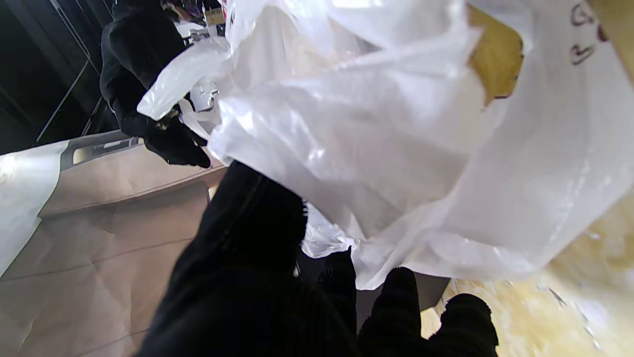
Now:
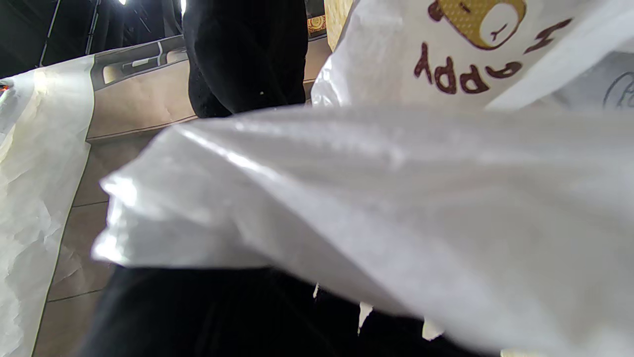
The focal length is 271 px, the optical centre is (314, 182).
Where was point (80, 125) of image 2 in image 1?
[36, 202]
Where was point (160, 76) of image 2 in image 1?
[128, 154]
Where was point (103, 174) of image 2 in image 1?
[48, 247]
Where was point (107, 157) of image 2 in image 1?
[56, 230]
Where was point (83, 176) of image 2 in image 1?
[22, 251]
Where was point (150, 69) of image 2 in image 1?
[120, 149]
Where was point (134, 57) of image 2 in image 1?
[107, 140]
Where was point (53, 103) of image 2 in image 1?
[14, 183]
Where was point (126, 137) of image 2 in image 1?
[81, 210]
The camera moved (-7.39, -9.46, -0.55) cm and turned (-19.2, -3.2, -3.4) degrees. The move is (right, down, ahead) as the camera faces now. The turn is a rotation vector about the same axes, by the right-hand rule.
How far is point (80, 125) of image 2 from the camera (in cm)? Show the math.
Same point in image 1: (36, 202)
Lens distortion: small
Without the rotation = (36, 202) rotated by (19.2, 3.2, 3.4) degrees = (57, 95)
Parallax in y = 95 - 125 = -30 px
Pixels from centre = 95 - 182 = -87 px
Depth = (focal length · move down - pixels from centre · move ahead) / parallax = (271 · (-9.46) - (-87) · (-0.55)) / (-30) = (-2563.66 - 47.85) / (-30) = -2611.51 / (-30) = 87.1 cm
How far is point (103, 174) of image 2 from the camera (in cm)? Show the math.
Same point in image 1: (48, 247)
Lens distortion: small
Without the rotation = (48, 247) rotated by (19.2, 3.2, 3.4) degrees = (79, 140)
Parallax in y = 140 - 174 = -34 px
Pixels from centre = 140 - 182 = -42 px
Depth = (focal length · move down - pixels from centre · move ahead) / parallax = (271 · (-9.46) - (-42) · (-0.55)) / (-34) = (-2563.66 - 23.1) / (-34) = -2586.76 / (-34) = 76.1 cm
